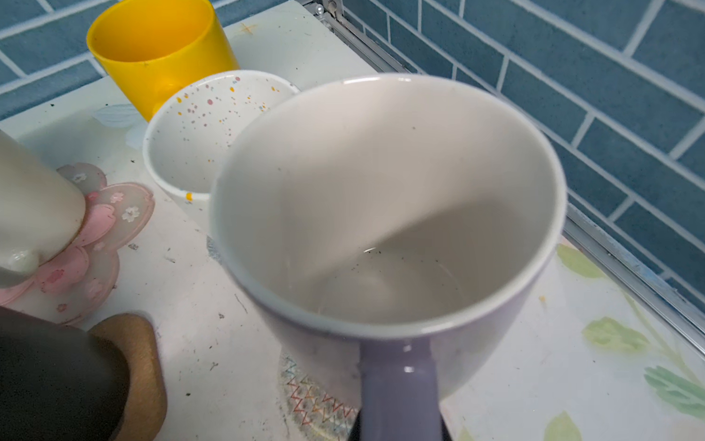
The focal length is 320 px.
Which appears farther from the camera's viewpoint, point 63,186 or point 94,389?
point 63,186

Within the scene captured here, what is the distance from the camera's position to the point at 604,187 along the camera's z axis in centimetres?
26.0

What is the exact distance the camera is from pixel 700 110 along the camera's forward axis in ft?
0.57

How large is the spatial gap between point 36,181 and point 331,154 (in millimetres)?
260

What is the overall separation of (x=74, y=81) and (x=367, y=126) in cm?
47.5

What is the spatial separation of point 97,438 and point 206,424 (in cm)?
5.5

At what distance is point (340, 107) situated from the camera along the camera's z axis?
0.11m

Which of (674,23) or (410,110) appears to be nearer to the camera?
(410,110)

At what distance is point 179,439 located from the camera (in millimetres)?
203

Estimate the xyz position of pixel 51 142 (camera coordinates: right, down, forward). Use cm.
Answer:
(-29.4, -7.1, 35.9)

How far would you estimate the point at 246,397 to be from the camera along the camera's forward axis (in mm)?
209

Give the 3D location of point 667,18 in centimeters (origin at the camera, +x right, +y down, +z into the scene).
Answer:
(18.7, -11.3, 17.2)

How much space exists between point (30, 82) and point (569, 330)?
23.09 inches

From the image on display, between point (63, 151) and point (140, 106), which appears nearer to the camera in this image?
point (140, 106)

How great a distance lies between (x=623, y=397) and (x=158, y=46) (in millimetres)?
408

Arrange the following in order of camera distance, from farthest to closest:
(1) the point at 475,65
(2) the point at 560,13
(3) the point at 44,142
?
1. (3) the point at 44,142
2. (1) the point at 475,65
3. (2) the point at 560,13

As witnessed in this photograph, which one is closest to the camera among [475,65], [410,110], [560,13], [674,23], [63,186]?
[410,110]

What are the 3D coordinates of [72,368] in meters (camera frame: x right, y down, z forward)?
(-0.147, 0.073, 0.184)

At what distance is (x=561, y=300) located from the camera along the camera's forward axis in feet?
0.69

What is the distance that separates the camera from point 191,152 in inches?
8.54

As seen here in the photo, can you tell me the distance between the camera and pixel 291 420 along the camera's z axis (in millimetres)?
198

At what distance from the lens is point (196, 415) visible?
20.9cm

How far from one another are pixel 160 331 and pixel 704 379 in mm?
368
